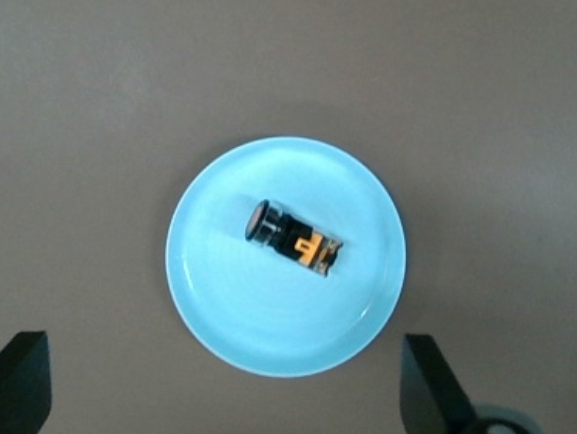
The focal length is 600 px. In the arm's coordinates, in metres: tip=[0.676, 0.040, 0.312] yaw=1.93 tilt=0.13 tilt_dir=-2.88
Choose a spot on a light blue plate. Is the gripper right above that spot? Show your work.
Light blue plate: at (269, 315)
Where the gripper would land: (246, 237)
Offset right in the picture ≈ 0.017 m
Offset up in the picture ≈ -0.064 m
Picture right, in the arm's axes = (cos(yaw), sin(yaw)) = (cos(1.93), sin(1.93)) = (-0.352, 0.936)
Picture up, in the arm's axes = (-sin(yaw), cos(yaw)) = (-0.936, -0.352)
Move = offset right · picture right + offset up · picture up = 0.017 · (-0.352, 0.936) + (-0.064) · (-0.936, -0.352) = (0.054, 0.038) m
Goal = tip + move = (0.676, 0.040) + (0.054, 0.038) = (0.730, 0.078) m
Length of the move = √(0.054² + 0.038²) = 0.066 m
Lined up (within 0.02 m)? 0.066 ≥ 0.02, so no
